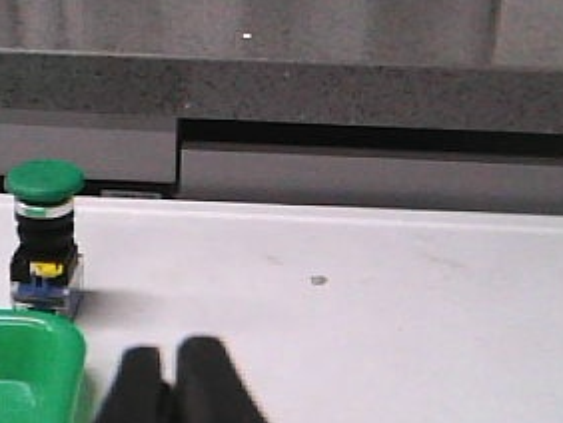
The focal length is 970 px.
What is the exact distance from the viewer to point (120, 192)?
620 mm

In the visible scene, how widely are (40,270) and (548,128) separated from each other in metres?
0.311

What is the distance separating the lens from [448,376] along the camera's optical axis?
46.8cm

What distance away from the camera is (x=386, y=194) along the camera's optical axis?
624mm

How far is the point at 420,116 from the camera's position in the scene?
589mm

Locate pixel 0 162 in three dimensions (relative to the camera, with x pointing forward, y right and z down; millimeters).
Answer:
(605, -178, -31)

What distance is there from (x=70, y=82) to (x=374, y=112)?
0.183m

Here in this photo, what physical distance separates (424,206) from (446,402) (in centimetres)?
19.9

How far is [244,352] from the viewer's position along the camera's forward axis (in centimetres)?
47.3

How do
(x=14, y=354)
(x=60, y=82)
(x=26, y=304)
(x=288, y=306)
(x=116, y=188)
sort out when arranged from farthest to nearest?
(x=116, y=188) → (x=60, y=82) → (x=288, y=306) → (x=26, y=304) → (x=14, y=354)

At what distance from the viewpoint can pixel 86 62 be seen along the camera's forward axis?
0.572 meters

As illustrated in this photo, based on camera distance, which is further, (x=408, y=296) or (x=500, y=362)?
(x=408, y=296)

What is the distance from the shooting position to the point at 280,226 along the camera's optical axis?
0.590 meters

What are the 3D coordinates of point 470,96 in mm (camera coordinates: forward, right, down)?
(584, 110, -68)

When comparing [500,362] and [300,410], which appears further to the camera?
[500,362]

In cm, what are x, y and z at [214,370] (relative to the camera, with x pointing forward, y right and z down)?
(10.5, -0.7, 1.7)

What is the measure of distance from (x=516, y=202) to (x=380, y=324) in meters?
0.169

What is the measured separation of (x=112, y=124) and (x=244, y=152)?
0.084m

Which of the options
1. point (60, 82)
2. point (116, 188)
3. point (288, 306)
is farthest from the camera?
point (116, 188)

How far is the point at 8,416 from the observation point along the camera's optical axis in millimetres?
420

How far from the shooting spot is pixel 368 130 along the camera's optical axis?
2.016 ft

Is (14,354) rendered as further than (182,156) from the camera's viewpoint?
No

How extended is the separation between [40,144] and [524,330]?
30.2 centimetres
